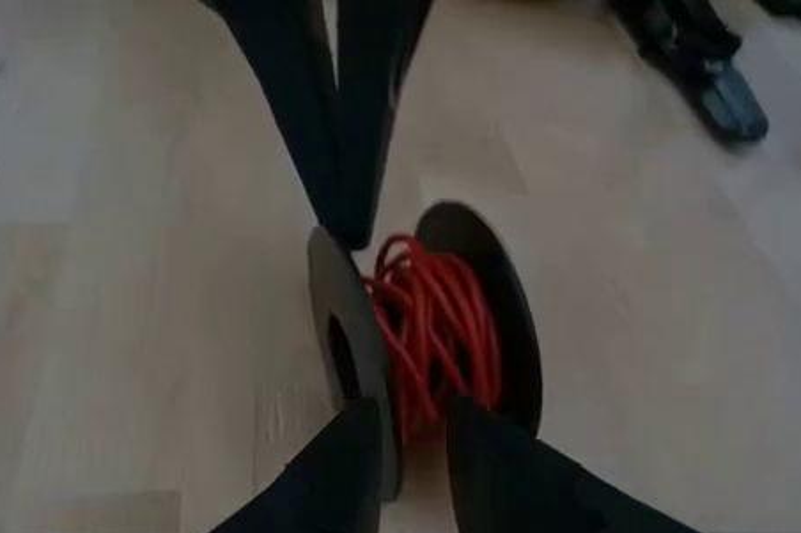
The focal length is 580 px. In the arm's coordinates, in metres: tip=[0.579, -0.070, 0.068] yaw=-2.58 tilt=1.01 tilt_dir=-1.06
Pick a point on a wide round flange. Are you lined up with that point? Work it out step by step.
Wide round flange: pixel (452, 231)
Spot straight below the gripper: (387, 521)
Error right in the image ≈ 0.012 m
Error up in the image ≈ 0.051 m
Image right, in the arm's axes = (cos(yaw), sin(yaw)) = (cos(-2.58), sin(-2.58)) = (-0.846, -0.533)
Image up, in the arm's axes = (-sin(yaw), cos(yaw)) = (0.533, -0.846)
Move = error right × image right + error up × image up = 0.012 × (-0.846, -0.533) + 0.051 × (0.533, -0.846) = (0.017, -0.050) m
New position = tip + move = (0.579, -0.070) + (0.017, -0.050) = (0.596, -0.120) m
Length of the move = √(0.017² + (-0.050)²) = 0.053 m
Lined up (within 0.02 m)? 0.053 ≥ 0.02, so no
